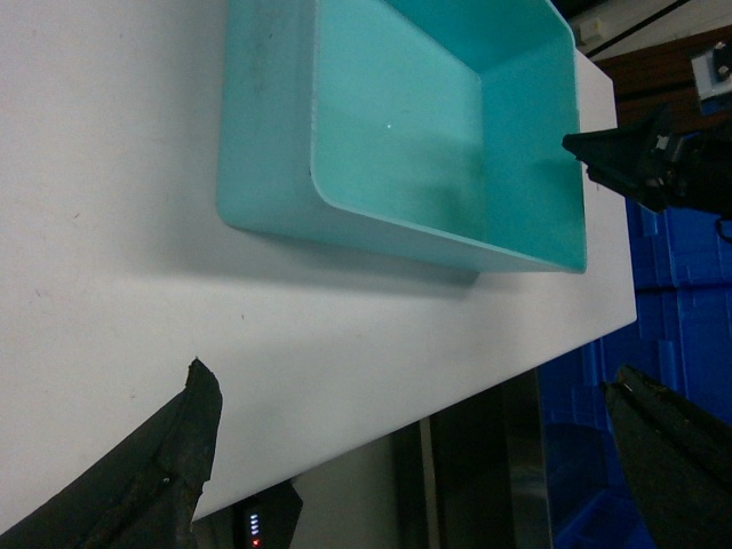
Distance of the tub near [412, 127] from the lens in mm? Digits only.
398

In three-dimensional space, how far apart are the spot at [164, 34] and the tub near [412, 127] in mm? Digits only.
209

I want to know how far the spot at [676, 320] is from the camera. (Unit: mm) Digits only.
1007

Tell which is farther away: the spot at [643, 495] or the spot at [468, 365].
spot at [468, 365]

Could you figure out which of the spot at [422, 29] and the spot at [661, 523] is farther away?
spot at [422, 29]

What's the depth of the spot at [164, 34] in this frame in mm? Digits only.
248

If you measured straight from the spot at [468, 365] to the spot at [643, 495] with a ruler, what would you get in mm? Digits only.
353

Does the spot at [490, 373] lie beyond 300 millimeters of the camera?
Yes.

